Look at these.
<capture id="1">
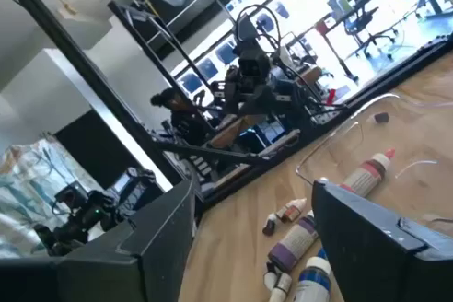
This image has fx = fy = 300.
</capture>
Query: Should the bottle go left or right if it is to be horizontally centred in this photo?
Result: Left.
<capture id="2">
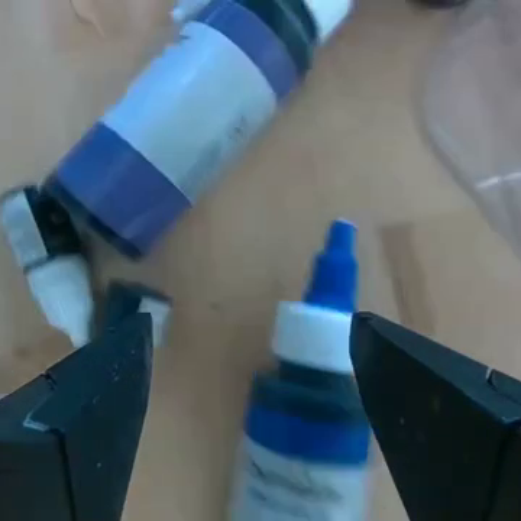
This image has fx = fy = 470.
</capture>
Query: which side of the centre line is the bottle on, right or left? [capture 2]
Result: Left.
